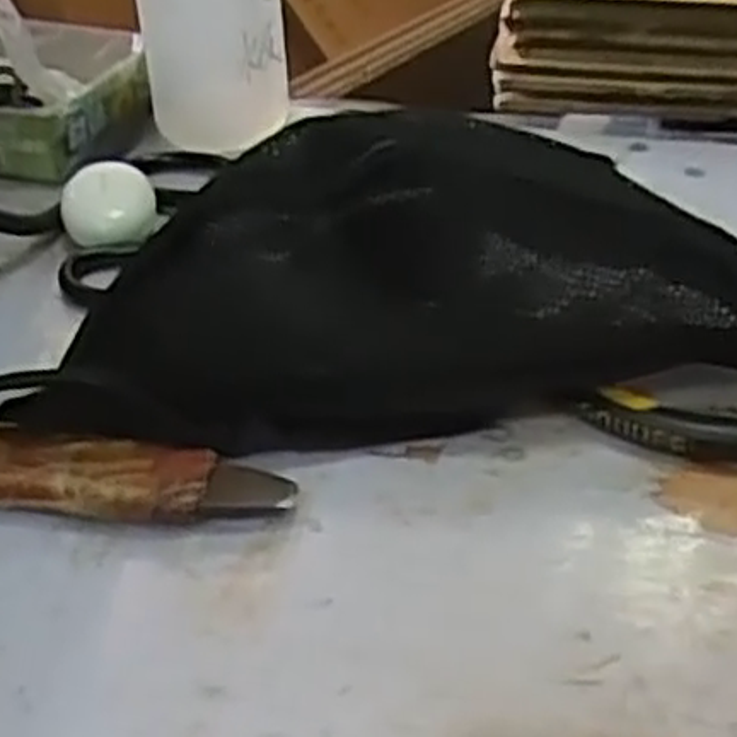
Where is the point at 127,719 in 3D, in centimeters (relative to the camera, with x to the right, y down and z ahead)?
(-7.4, 10.7, 35.9)

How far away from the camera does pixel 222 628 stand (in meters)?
0.387

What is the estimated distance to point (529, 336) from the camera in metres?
0.449

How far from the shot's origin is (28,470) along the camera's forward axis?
0.429m

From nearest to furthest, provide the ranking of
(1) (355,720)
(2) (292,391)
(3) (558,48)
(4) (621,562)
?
(1) (355,720) < (4) (621,562) < (2) (292,391) < (3) (558,48)

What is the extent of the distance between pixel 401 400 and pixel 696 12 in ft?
1.018

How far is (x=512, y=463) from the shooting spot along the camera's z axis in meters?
0.447

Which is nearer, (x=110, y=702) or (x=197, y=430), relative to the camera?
(x=110, y=702)

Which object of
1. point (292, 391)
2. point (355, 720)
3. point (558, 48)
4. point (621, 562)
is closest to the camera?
point (355, 720)

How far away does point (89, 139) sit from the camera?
655 mm

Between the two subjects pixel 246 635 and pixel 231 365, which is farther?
pixel 231 365

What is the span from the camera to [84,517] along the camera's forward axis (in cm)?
42.5

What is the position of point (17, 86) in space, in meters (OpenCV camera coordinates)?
(-0.206, -0.166, 0.680)

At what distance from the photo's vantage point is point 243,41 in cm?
63.4

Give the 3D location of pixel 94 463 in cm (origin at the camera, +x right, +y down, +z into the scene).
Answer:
(-10.1, 3.5, 43.0)

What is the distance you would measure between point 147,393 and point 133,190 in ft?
0.608

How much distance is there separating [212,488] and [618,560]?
0.467 feet

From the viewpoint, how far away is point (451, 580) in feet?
1.308

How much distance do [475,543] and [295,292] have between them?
121 mm

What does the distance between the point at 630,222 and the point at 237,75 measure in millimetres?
272

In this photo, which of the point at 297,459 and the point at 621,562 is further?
the point at 297,459

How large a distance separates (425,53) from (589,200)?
64.2 centimetres

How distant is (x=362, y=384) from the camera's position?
43.9 centimetres
